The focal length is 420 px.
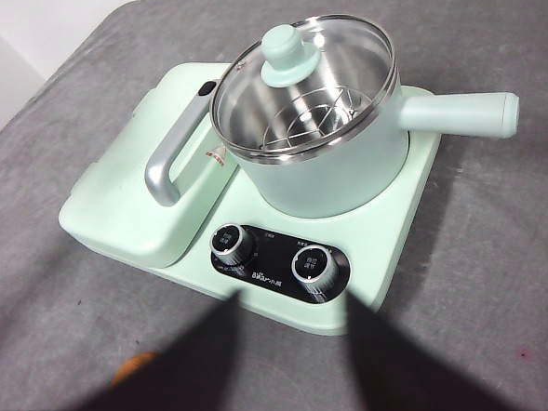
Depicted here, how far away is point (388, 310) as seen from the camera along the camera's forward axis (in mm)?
351

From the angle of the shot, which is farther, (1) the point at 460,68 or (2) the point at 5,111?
(2) the point at 5,111

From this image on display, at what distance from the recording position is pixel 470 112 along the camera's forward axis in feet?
0.943

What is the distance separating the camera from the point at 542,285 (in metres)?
0.315

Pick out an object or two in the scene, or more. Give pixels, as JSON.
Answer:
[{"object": "glass", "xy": [301, 90]}]

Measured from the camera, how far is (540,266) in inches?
12.72

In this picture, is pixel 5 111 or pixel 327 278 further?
pixel 5 111

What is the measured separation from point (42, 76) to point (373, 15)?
53.26 inches

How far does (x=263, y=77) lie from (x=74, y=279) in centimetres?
35.8

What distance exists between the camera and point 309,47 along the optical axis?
31.3 centimetres

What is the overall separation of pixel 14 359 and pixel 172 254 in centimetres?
25.7

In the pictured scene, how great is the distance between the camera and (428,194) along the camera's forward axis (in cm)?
39.6

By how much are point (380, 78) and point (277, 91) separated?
0.085 meters

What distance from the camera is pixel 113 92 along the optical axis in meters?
0.755

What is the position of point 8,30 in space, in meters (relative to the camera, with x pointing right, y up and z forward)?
(-0.834, 0.553, 1.344)

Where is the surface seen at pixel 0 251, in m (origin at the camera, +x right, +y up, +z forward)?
(-0.389, -0.065, 0.615)

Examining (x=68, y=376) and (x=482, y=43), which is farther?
(x=482, y=43)

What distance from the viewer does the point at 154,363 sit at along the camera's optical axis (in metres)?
0.080
